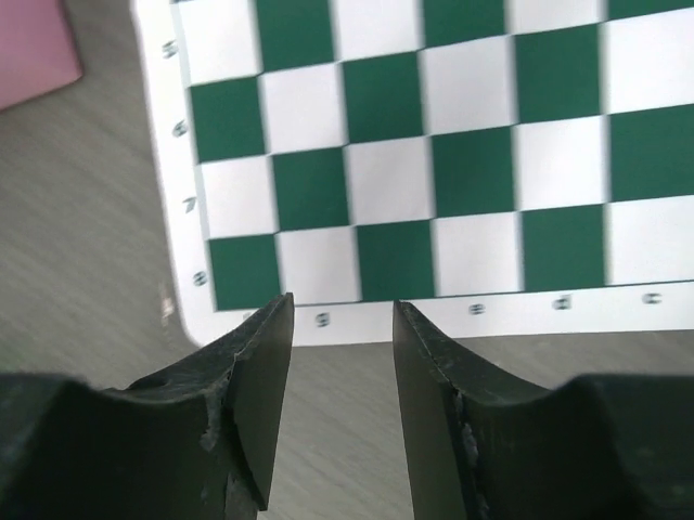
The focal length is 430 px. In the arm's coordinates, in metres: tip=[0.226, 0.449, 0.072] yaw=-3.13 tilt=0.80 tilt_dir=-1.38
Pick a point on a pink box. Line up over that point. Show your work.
Pink box: at (39, 62)
Where the gripper would land: (362, 287)
Error right in the picture: about -0.139 m
Error up in the picture: about 0.101 m
Picture right, in the arm's axes = (cos(yaw), sin(yaw)) = (cos(-3.13), sin(-3.13)) = (-1.000, -0.012)
Picture up, in the arm's axes = (-sin(yaw), cos(yaw)) = (0.012, -1.000)
Move = error right * picture right + error up * picture up = -0.139 * (-1.000, -0.012) + 0.101 * (0.012, -1.000) = (0.140, -0.099) m
New position = tip + move = (0.226, 0.449) + (0.140, -0.099) = (0.366, 0.350) m
Distance to move = sqrt(0.140^2 + (-0.099)^2) = 0.171 m
Already lined up (within 0.02 m)? 0.171 >= 0.02, so no
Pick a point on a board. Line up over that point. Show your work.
Board: at (478, 161)
Where the gripper would land: (362, 287)
Error right in the picture: about 0.052 m
Error up in the picture: about 0.057 m
Picture right, in the arm's axes = (cos(yaw), sin(yaw)) = (cos(-3.13), sin(-3.13)) = (-1.000, -0.012)
Picture up, in the arm's axes = (-sin(yaw), cos(yaw)) = (0.012, -1.000)
Move = error right * picture right + error up * picture up = 0.052 * (-1.000, -0.012) + 0.057 * (0.012, -1.000) = (-0.051, -0.058) m
New position = tip + move = (0.226, 0.449) + (-0.051, -0.058) = (0.175, 0.391) m
Distance to move = sqrt((-0.051)^2 + (-0.058)^2) = 0.077 m
Already lined up (within 0.02 m)? 0.077 >= 0.02, so no
